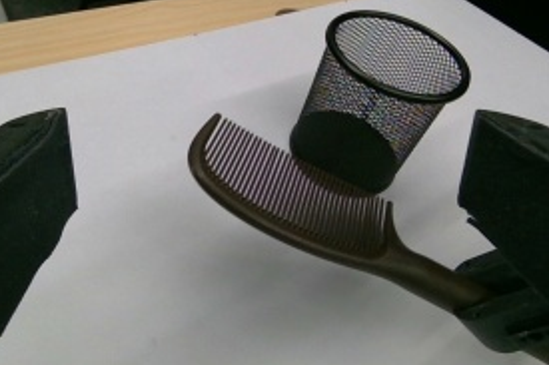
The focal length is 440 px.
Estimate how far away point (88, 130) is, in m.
0.30
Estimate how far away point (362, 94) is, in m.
0.25
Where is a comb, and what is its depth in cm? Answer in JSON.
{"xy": [296, 202], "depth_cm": 21.0}
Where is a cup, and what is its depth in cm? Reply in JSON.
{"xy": [394, 72], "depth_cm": 31.1}
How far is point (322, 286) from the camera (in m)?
0.26
